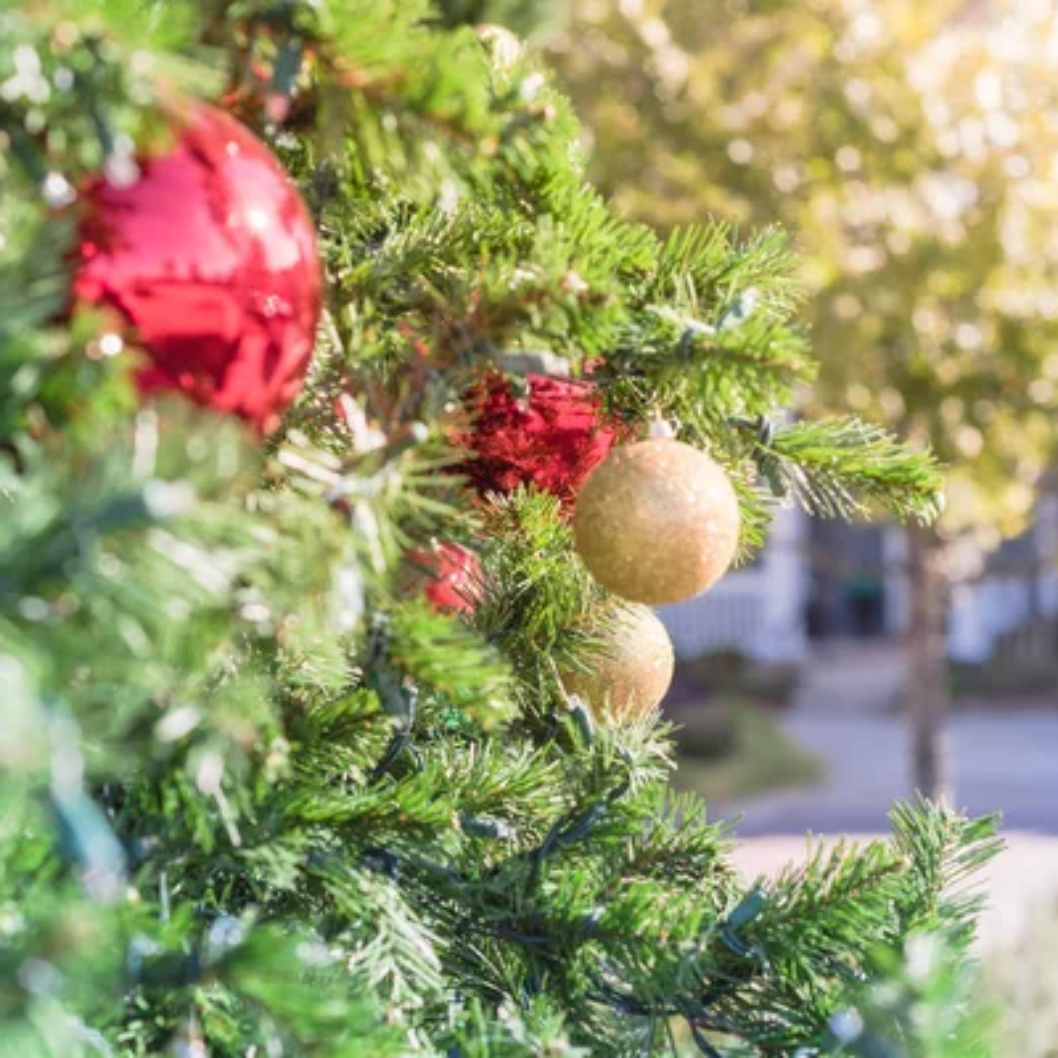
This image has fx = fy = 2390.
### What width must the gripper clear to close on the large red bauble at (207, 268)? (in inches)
Around 3.7 in across.

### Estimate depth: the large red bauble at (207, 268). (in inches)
Estimated at 36.2 in.

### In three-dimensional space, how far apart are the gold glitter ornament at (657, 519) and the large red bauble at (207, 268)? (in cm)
Somewhere around 22.2 cm.

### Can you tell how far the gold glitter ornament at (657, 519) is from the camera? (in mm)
That's 1001 mm.

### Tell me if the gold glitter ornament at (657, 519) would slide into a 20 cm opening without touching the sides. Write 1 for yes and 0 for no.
1

